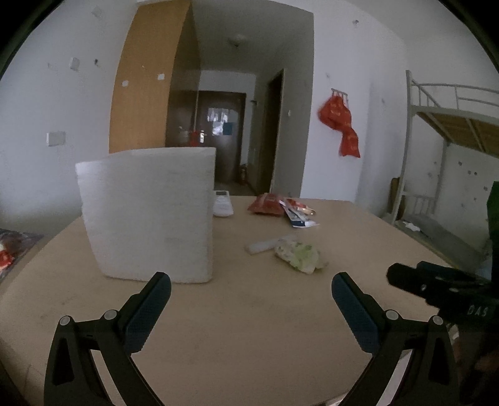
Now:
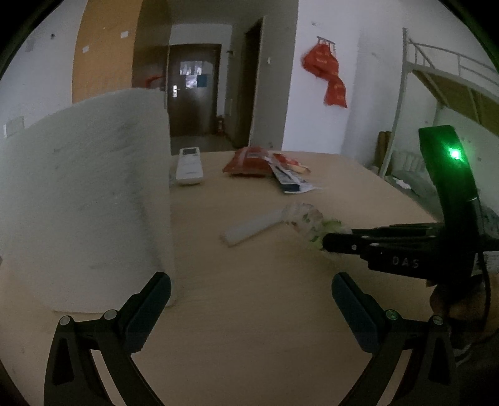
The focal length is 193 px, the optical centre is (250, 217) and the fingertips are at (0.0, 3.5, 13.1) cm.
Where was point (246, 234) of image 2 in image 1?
[262, 248]
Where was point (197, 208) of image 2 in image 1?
[228, 231]
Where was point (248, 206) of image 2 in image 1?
[265, 233]
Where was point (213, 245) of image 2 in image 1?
[237, 254]
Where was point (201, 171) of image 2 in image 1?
[231, 207]
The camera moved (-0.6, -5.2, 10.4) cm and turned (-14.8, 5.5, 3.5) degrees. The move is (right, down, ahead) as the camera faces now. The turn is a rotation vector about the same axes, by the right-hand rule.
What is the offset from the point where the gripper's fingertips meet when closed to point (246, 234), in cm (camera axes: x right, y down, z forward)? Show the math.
Same point in image 1: (262, 248)
Lens distortion: small
Corrected for the turn = (262, 248) rotated by (14.8, -5.5, -3.5) degrees = (244, 198)
Shift in y = 198 - 234 = -36 px
Pixels from centre = 198 - 217 = -19 px
Depth = (focal length * move down - pixels from centre * move ahead) / shift = (193 * (-5.2) - (-19) * 10.4) / (-36) = (-1003.6 - (-197.6)) / (-36) = -806 / (-36) = 22.4 cm
Right of the camera = (x - centre x) * depth / focal length = (246 - 250) * 22.4 / 193 = -0.5 cm
Down from the camera = (y - centre y) * depth / focal length = (234 - 217) * 22.4 / 193 = 2.0 cm
From the fingertips = (right, down, depth) - fingertips = (-0.5, 2.0, 22.4) - (0.0, 3.5, 13.1) = (-0.5, -1.5, 9.3) cm
Between the fingers? no
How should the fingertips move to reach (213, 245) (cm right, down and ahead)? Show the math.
Same point in image 1: (237, 254)
Lens distortion: small
Corrected for the turn = (237, 254) rotated by (14.8, -5.5, -3.5) degrees = (219, 205)
Shift in y = 205 - 245 = -40 px
Pixels from centre = 205 - 217 = -12 px
Depth = (focal length * move down - pixels from centre * move ahead) / shift = (193 * (-5.2) - (-12) * 10.4) / (-40) = (-1003.6 - (-124.8)) / (-40) = -878.8 / (-40) = 22.0 cm
Right of the camera = (x - centre x) * depth / focal length = (213 - 250) * 22.0 / 193 = -4.2 cm
Down from the camera = (y - centre y) * depth / focal length = (245 - 217) * 22.0 / 193 = 3.2 cm
From the fingertips = (right, down, depth) - fingertips = (-4.2, 3.2, 22.0) - (0.0, 3.5, 13.1) = (-4.2, -0.3, 8.9) cm
Between the fingers? no
